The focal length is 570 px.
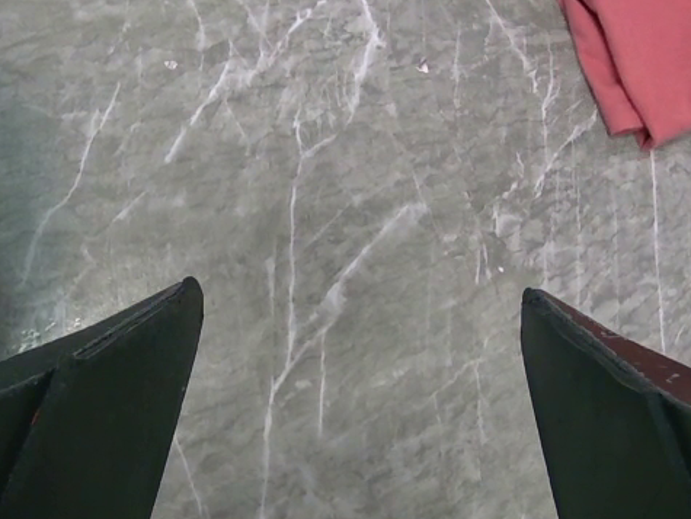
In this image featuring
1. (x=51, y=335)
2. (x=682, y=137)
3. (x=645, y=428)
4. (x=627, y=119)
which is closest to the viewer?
(x=645, y=428)

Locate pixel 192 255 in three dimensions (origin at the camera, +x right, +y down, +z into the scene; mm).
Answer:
(-89, -3, 339)

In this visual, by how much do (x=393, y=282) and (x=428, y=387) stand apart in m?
0.069

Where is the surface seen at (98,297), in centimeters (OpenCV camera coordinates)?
(-13.5, 2.0, 32.0)

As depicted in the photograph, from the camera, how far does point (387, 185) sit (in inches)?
15.11

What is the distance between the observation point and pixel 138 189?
1.114 feet

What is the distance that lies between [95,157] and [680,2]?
0.471 m

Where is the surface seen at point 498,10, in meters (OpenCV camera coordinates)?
(0.125, -0.204, 0.448)

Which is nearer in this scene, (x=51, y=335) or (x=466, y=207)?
(x=51, y=335)

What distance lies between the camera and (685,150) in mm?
470

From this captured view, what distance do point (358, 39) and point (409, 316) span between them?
0.202m

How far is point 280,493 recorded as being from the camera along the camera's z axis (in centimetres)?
32.2

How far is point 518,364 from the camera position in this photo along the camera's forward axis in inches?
14.94

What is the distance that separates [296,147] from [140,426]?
0.277 m

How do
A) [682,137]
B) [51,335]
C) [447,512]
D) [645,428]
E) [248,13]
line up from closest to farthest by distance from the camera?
[645,428], [51,335], [447,512], [248,13], [682,137]

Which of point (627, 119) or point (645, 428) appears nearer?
point (645, 428)

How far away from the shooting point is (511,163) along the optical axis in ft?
1.364

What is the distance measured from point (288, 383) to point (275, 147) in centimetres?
14.8

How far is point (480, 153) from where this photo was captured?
0.410 m

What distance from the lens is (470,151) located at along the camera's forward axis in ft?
1.340

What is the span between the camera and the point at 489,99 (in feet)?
1.391

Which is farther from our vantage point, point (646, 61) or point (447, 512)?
point (646, 61)

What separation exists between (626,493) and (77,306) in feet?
0.979
